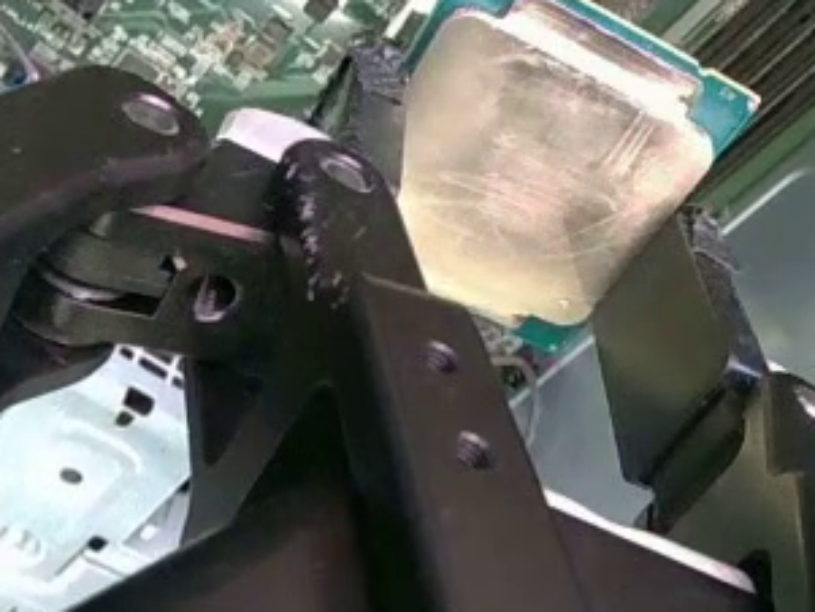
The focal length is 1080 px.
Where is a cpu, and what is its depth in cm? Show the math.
Location: (545, 150)
Edges: (408, 88), (657, 225)
Apparent span = √((657 − 408)² + (225 − 88)²) = 284 px
True span ≈ 4.0 cm
Depth = focal length × true span / apparent span = 1080 × 4.0 / 284 = 15.2 cm
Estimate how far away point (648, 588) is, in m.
0.085
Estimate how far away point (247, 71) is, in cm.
30.9
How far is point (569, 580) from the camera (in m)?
0.072
